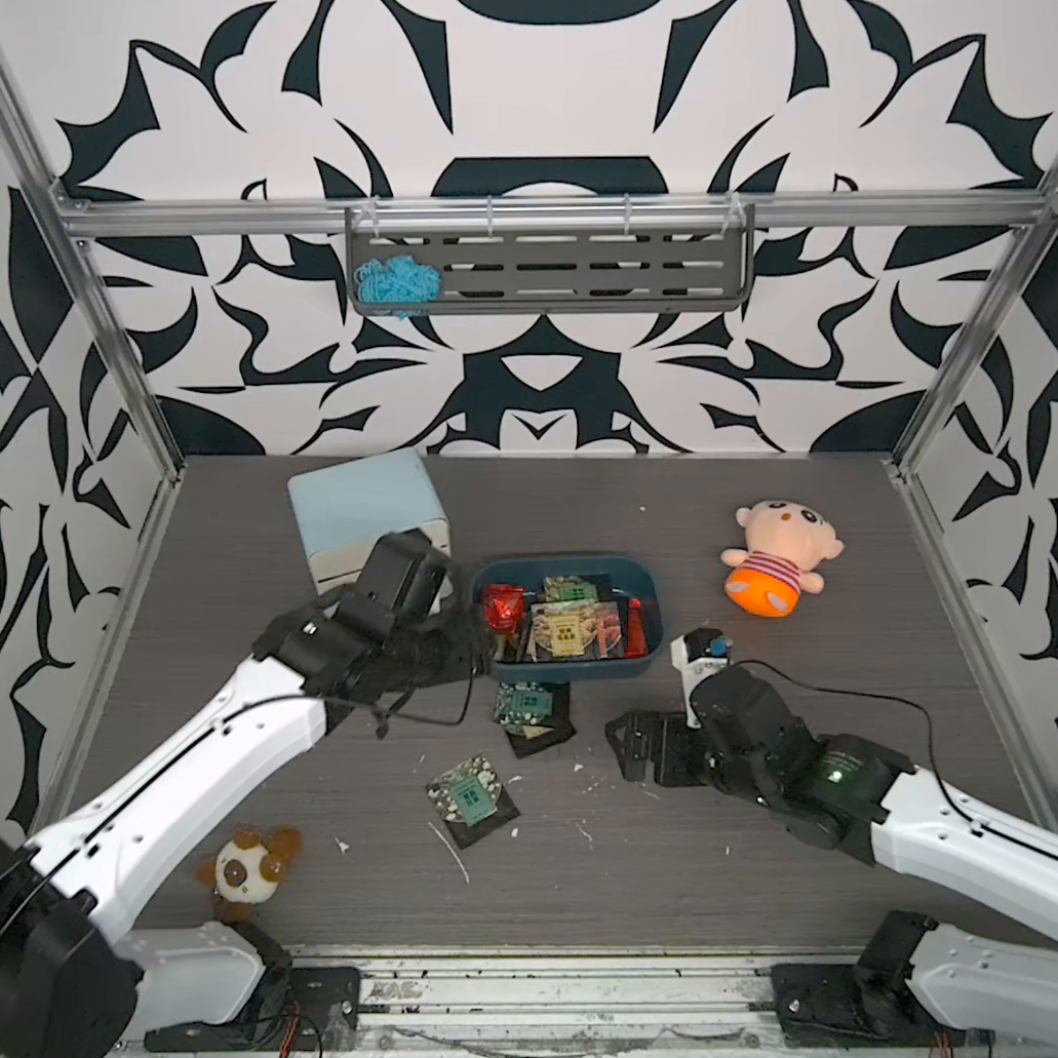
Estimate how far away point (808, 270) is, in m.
1.020
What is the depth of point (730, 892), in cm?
82.9
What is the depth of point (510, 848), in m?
0.855
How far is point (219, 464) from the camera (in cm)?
124.6
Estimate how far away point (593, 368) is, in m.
1.136
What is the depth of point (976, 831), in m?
0.513
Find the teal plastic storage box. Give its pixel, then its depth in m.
(539, 615), 0.975 m
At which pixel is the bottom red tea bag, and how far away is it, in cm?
(635, 648), 98.8 cm
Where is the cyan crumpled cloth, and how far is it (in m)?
(396, 284), 0.921 m
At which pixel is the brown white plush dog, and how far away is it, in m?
(244, 872), 0.804 m
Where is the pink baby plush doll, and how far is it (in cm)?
(787, 542), 102.5 cm
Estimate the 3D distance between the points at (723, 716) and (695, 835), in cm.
31.4
